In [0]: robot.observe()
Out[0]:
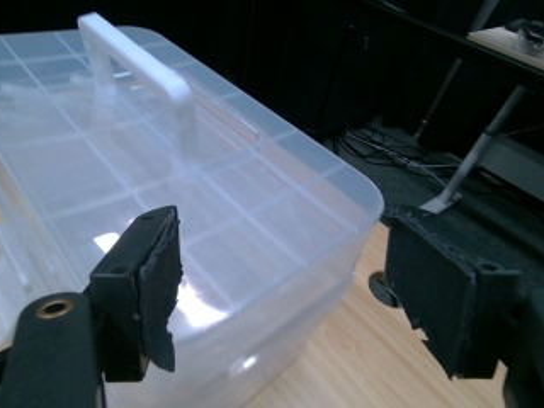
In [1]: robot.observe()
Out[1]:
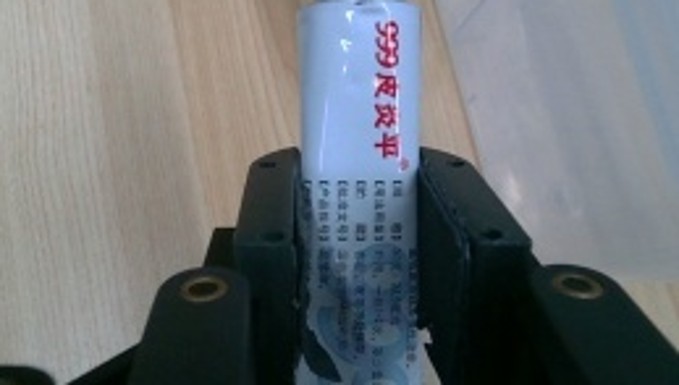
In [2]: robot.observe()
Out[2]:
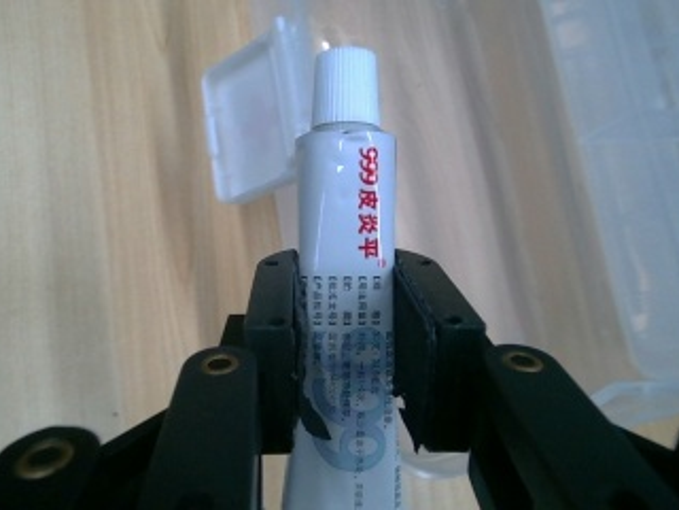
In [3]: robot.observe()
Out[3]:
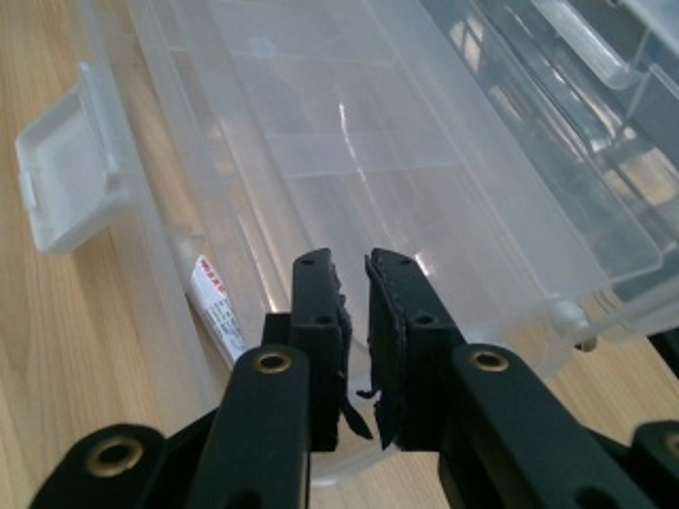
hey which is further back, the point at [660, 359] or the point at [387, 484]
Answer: The point at [660, 359].
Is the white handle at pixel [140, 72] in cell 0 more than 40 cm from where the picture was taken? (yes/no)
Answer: No.
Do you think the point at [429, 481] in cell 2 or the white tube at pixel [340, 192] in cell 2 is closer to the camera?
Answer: The white tube at pixel [340, 192] in cell 2.
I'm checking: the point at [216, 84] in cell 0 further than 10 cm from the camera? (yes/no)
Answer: Yes.
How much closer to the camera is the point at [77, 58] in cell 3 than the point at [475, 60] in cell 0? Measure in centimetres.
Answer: 62.6 cm.
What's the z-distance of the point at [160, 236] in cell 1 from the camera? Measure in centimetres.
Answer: 18.1 cm.
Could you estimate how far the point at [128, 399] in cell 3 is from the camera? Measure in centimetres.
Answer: 21.9 cm.
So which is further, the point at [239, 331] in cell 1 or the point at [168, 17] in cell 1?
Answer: The point at [168, 17] in cell 1.
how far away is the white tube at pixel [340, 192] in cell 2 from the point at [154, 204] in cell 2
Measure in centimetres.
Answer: 20.3 cm.
